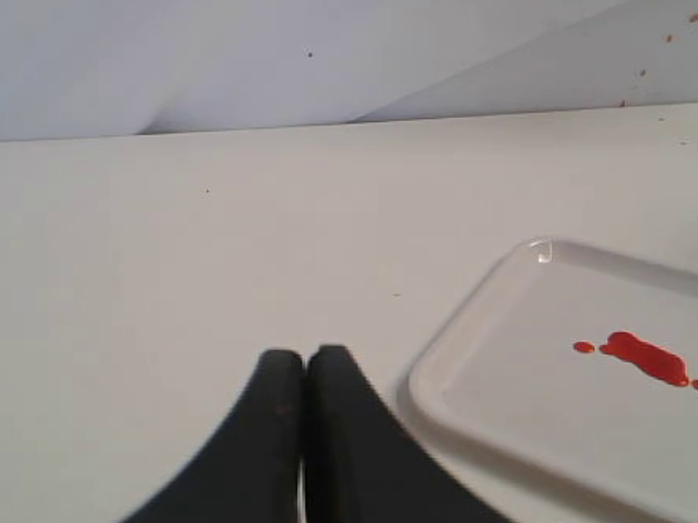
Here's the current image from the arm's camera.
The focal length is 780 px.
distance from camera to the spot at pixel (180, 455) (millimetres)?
377 millimetres
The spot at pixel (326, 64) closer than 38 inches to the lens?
yep
